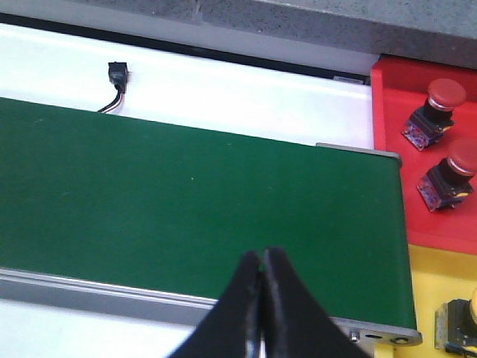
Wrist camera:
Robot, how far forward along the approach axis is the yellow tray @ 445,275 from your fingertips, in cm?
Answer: The approach-axis offset between the TCP and the yellow tray @ 445,275 is 21.9 cm.
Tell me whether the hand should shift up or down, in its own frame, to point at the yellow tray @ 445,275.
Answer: In gripper coordinates, the vertical direction toward the yellow tray @ 445,275 is down.
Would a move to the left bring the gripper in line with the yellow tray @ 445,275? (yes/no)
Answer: No.
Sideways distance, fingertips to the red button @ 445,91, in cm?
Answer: To line the gripper up with the red button @ 445,91, it needs to move 18.0 cm to the right.
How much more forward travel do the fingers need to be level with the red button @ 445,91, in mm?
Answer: The remaining forward travel before the fingers are even with the red button @ 445,91 is 314 mm.
